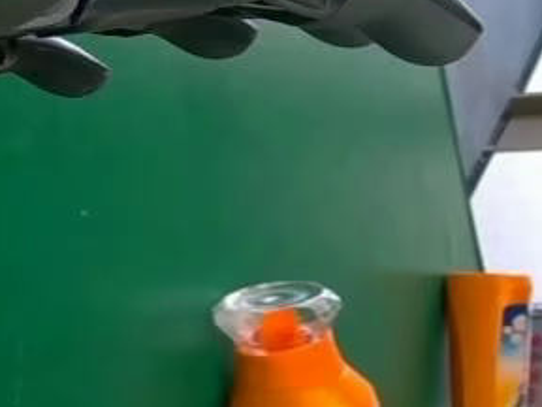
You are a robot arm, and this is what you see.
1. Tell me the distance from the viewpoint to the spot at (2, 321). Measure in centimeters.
I'd estimate 30.0 centimeters.
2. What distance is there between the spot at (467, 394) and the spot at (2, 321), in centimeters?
~44.8 centimeters
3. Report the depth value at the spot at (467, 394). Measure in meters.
Around 0.651 meters.
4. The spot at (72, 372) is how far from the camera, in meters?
I'd estimate 0.331 meters.
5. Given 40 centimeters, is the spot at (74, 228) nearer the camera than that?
yes
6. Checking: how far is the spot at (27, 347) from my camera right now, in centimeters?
Around 31.1 centimeters.
